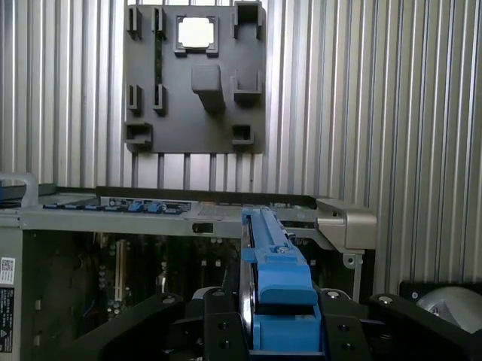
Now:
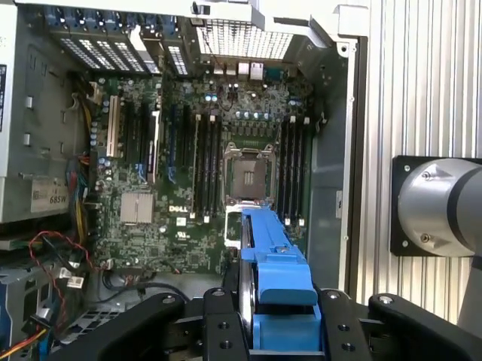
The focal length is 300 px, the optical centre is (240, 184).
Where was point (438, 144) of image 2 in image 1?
[448, 270]
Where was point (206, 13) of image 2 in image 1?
[209, 231]
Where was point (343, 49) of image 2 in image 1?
[350, 260]
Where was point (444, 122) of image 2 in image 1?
[455, 246]
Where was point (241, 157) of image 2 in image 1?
hidden
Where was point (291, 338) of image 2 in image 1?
moved
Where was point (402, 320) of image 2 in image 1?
on the gripper
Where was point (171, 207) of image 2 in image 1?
hidden
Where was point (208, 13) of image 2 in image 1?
[211, 231]
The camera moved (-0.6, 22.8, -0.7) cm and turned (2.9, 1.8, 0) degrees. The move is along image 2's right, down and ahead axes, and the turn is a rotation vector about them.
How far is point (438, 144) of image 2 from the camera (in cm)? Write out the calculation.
In image 1: (448, 270)
Lens distortion: small
With the camera's turn undone = (448, 270) rotated by (-2.9, -1.8, 0) degrees = (437, 285)
Shift in y = 285 − 144 = 141 px
Pixels from centre = 285 − 184 = 101 px
Depth = (focal length × move down − pixels from centre × move ahead) / shift = (300 × 22.8 − 101 × (-0.7)) / 141 = (6840 − (-70.7)) / 141 = 6910.7 / 141 = 49.0 cm
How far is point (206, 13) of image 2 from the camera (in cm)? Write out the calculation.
In image 1: (209, 231)
Lens distortion: small
With the camera's turn undone = (209, 231) rotated by (-2.9, -1.8, 0) degrees = (199, 247)
Shift in y = 247 − 13 = 234 px
Pixels from centre = 247 − 184 = 63 px
Depth = (focal length × move down − pixels from centre × move ahead) / shift = (300 × 22.8 − 63 × (-0.7)) / 234 = (6840 − (-44.1)) / 234 = 6884.1 / 234 = 29.4 cm
